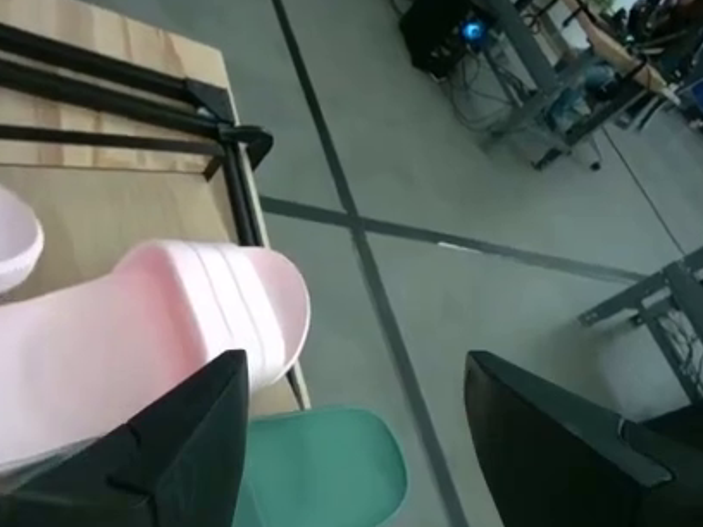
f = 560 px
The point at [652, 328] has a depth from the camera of 2.866m.
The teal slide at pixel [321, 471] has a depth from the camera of 0.325m.
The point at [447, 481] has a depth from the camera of 1.792m.
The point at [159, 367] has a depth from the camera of 0.296m.
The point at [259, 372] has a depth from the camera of 0.317m.
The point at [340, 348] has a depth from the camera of 1.836m.
